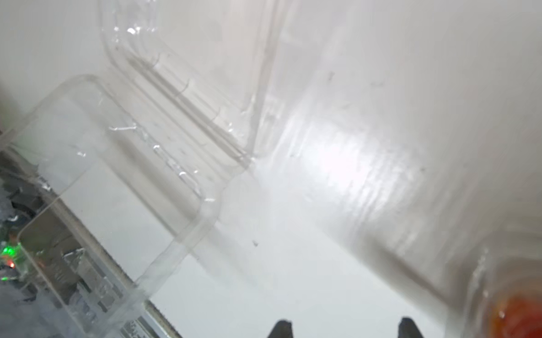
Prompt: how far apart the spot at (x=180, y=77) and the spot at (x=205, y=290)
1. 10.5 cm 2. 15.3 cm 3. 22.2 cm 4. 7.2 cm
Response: 1

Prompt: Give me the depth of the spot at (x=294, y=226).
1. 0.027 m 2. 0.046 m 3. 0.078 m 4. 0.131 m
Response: 4

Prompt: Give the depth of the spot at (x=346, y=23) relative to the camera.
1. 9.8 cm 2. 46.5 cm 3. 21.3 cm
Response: 1

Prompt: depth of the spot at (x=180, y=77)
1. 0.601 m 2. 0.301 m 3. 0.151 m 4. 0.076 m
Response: 3

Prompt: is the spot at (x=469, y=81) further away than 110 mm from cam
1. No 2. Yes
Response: 1

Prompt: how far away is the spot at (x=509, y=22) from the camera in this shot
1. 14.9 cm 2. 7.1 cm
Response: 2

